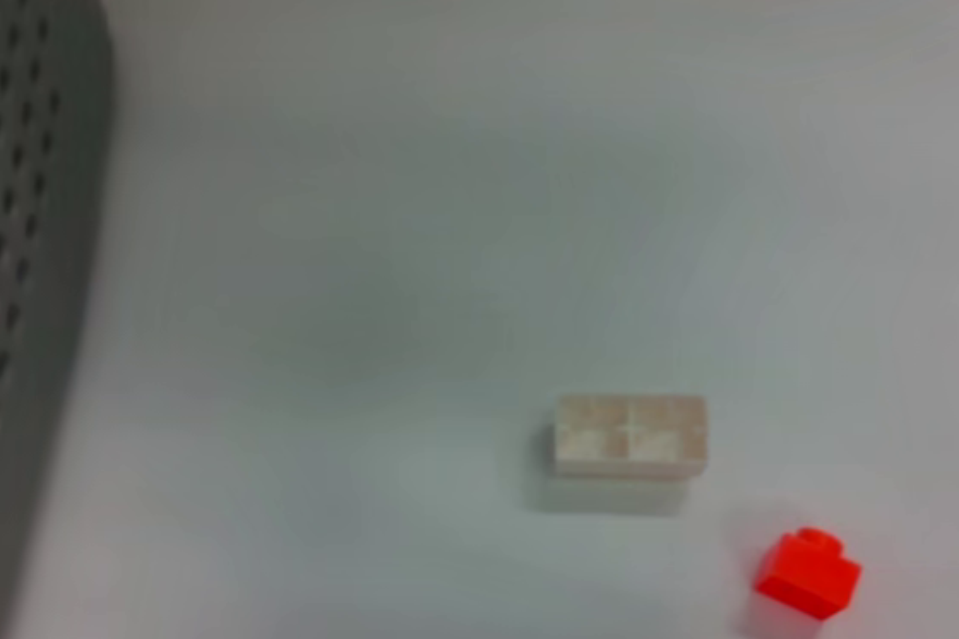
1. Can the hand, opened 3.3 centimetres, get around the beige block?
yes
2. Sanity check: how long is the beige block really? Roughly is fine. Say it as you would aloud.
three centimetres
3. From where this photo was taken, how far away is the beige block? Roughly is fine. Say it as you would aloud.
twenty-two centimetres
